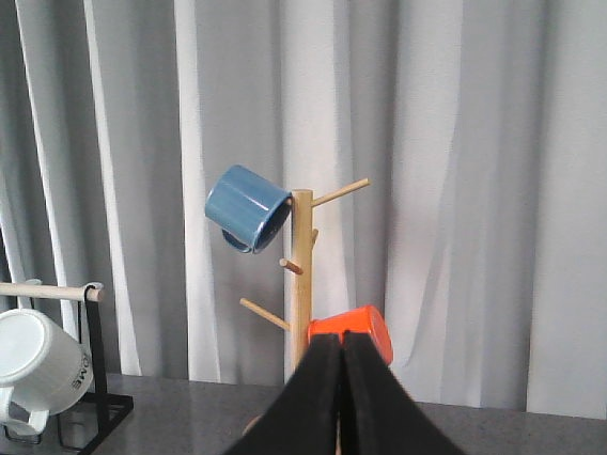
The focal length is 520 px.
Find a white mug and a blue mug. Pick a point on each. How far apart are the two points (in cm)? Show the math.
White mug: pixel (46, 367), depth ≈ 51.9 cm
Blue mug: pixel (250, 207), depth ≈ 53.7 cm
Difference across the image ≈ 25.1 cm
Depth difference = 53.7 - 51.9 = 1.8 cm
Distance = sqrt(difference across the image^2 + depth difference^2) = sqrt(25.1^2 + 1.8^2) = 25.2 cm
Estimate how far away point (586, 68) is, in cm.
55.7
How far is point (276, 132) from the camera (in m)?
0.67
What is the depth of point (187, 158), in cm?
65.6
